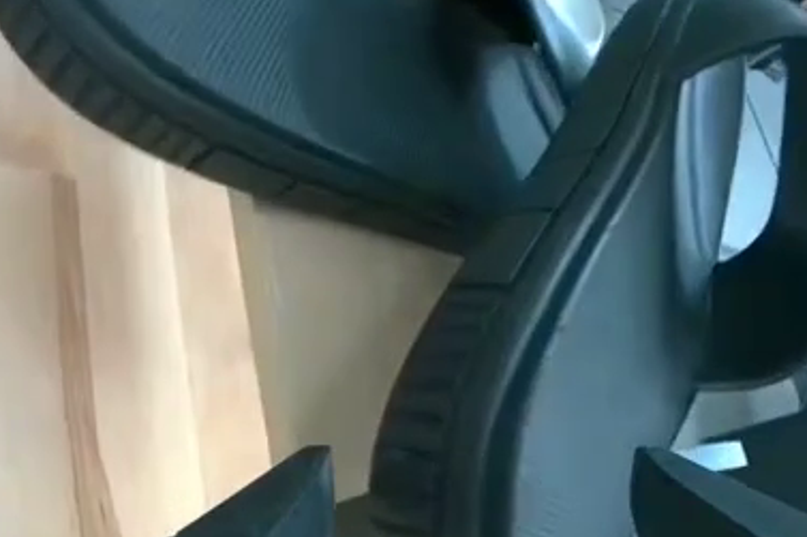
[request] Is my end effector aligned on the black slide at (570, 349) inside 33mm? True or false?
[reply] True.
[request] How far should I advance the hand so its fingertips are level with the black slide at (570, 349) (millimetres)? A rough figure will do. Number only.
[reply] 38
